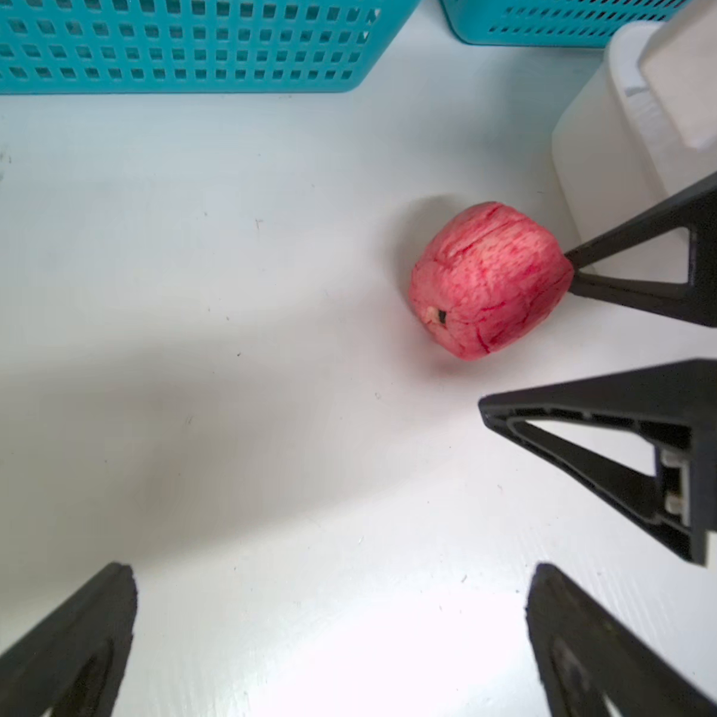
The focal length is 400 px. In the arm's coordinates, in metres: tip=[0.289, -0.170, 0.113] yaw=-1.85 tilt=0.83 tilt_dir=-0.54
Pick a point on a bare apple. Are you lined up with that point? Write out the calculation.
Bare apple: at (490, 279)
Spot straight below the gripper: (274, 541)
Error right in the picture ≈ 0.084 m
Error up in the picture ≈ 0.105 m
Picture right, in the arm's axes = (cos(yaw), sin(yaw)) = (cos(-1.85), sin(-1.85)) = (-0.276, -0.961)
Picture up, in the arm's axes = (-sin(yaw), cos(yaw)) = (0.961, -0.276)
Move = error right * picture right + error up * picture up = 0.084 * (-0.276, -0.961) + 0.105 * (0.961, -0.276) = (0.078, -0.110) m
Goal = tip + move = (0.289, -0.170) + (0.078, -0.110) = (0.367, -0.280) m
Distance to move = sqrt(0.078^2 + (-0.110)^2) = 0.135 m
Lined up (within 0.02 m)? 0.135 >= 0.02, so no
